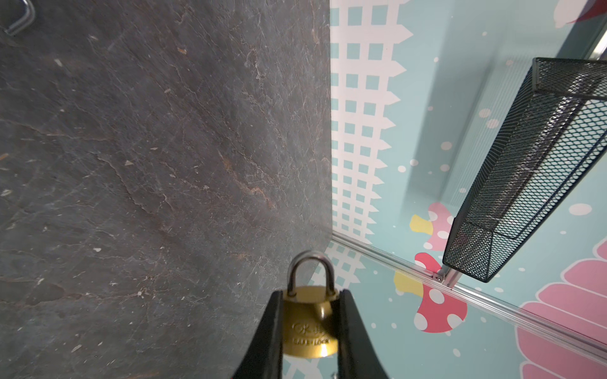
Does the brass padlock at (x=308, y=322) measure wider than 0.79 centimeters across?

yes

